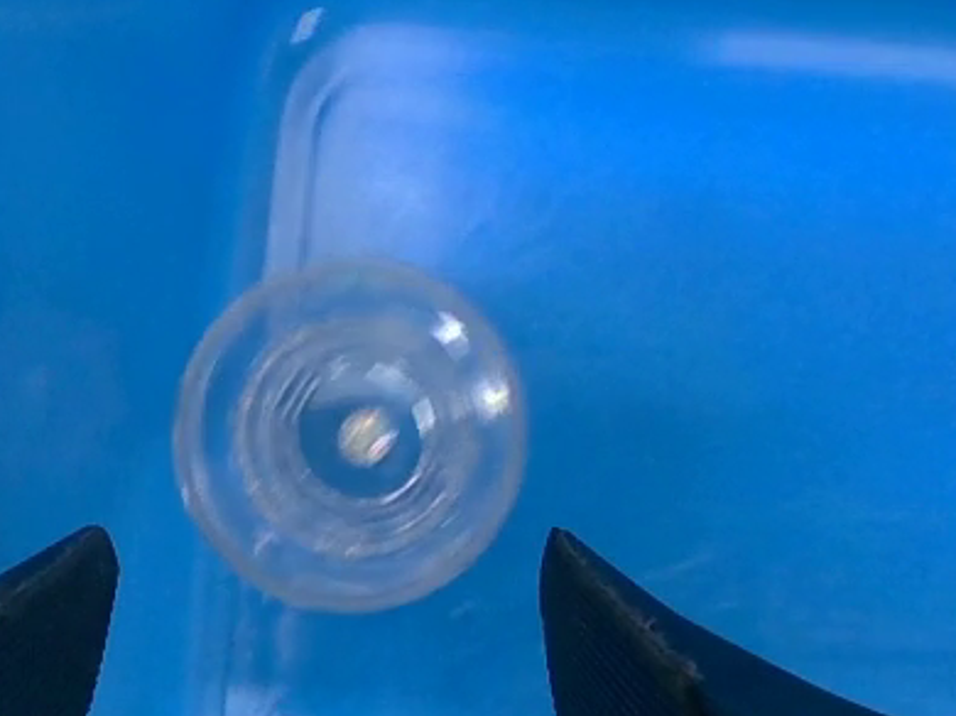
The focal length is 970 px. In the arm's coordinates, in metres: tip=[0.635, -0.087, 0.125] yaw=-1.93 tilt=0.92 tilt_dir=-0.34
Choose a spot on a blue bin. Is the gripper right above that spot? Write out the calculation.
Blue bin: at (851, 334)
Going straight down, the gripper lands at: (347, 520)
Error right in the image ~ 0.125 m
Error up in the image ~ 0.046 m
Image right, in the arm's axes = (cos(yaw), sin(yaw)) = (cos(-1.93), sin(-1.93)) = (-0.352, -0.936)
Image up, in the arm's axes = (-sin(yaw), cos(yaw)) = (0.936, -0.352)
Move = error right * image right + error up * image up = 0.125 * (-0.352, -0.936) + 0.046 * (0.936, -0.352) = (-0.001, -0.133) m
New position = tip + move = (0.635, -0.087) + (-0.001, -0.133) = (0.634, -0.220) m
Length of the move = sqrt((-0.001)**2 + (-0.133)**2) = 0.133 m
Lined up (within 0.02 m)? 0.133 >= 0.02, so no
